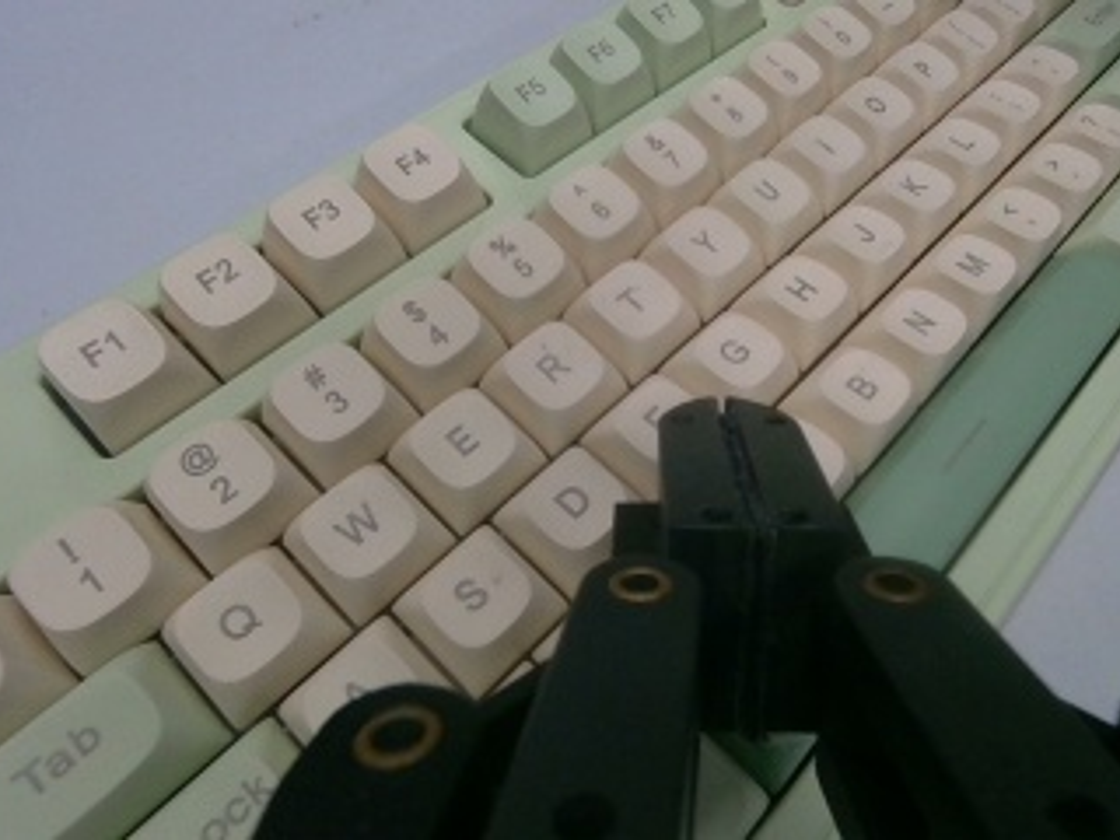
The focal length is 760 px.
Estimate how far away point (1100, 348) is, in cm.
13.7
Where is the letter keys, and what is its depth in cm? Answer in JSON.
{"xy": [600, 316], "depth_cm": 12.7}
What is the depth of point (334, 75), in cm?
20.4
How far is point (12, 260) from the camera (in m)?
0.166
